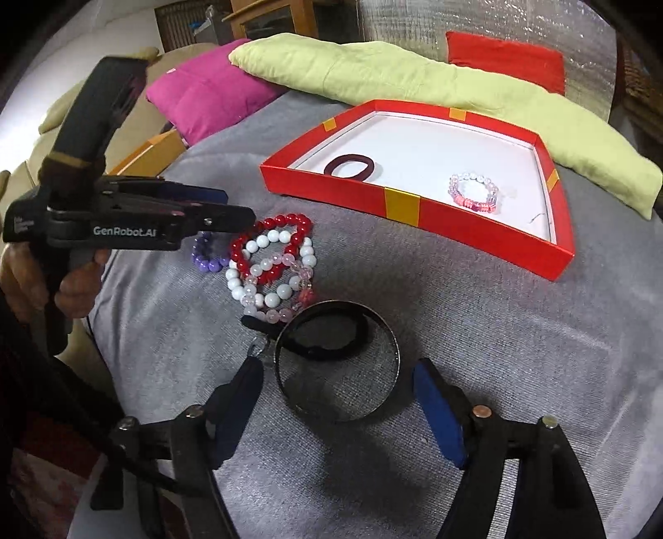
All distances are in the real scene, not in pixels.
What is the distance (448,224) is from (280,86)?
55.3 centimetres

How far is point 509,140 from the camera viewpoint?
251 millimetres

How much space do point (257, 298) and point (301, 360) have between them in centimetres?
4.8

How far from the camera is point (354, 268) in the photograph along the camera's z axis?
161mm

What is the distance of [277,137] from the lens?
32.7 centimetres

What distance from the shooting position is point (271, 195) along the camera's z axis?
229 millimetres

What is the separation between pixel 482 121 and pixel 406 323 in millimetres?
336

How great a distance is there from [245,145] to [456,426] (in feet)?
1.377

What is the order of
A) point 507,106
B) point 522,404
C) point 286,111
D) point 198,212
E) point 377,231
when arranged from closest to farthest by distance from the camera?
1. point 522,404
2. point 198,212
3. point 377,231
4. point 507,106
5. point 286,111

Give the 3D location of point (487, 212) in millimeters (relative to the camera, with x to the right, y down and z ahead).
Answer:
(122, -64, 172)

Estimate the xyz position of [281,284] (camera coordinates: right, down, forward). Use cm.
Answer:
(-3.5, -0.5, 16.5)

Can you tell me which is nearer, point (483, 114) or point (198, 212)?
point (198, 212)

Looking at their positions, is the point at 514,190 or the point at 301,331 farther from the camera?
the point at 514,190

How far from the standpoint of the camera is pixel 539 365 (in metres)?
0.105

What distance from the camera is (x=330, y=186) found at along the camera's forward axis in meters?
0.185

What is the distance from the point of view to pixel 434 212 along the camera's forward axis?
0.153 m

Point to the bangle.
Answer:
(337, 364)

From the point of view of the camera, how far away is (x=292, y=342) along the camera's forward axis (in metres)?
0.136
